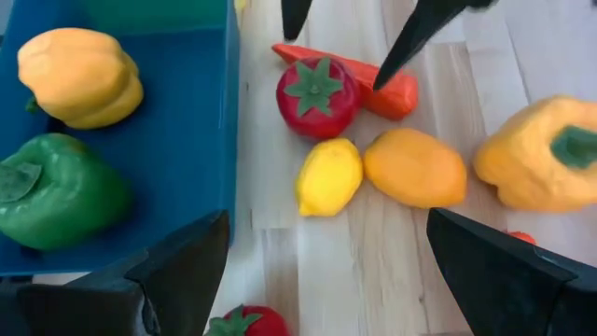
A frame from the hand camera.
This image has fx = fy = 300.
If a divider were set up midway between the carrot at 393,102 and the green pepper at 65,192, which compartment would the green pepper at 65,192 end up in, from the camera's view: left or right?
left
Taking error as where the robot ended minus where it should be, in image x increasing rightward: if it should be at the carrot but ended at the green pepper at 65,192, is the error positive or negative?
negative
